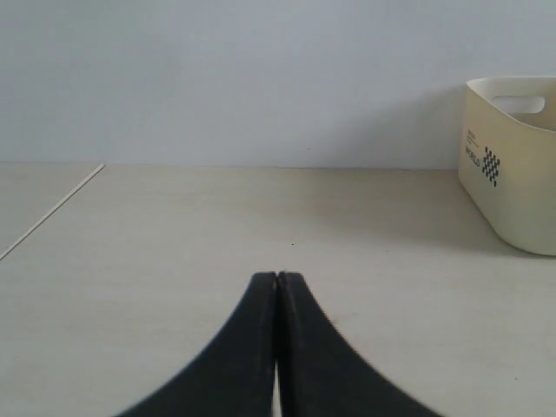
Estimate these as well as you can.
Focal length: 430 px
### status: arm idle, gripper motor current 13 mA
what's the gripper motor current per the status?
The gripper motor current is 13 mA.

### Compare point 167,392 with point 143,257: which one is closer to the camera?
point 167,392

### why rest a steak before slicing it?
So it keeps more of its juices

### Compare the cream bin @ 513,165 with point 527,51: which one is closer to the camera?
the cream bin @ 513,165

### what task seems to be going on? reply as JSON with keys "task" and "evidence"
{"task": "unclear", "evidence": "the gripper is over an empty area and isn't visibly holding or touching anything"}

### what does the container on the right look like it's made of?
Probably plastic

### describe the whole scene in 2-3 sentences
A mostly empty, flat beige surface runs back to a plain pale wall. A cream container with a handle opening and a dark checkered mark is cut off by the right edge, and a thin pale strip lies at the left. Dark gripper fingers point in from the bottom centre.

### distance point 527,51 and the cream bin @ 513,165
around 20 cm

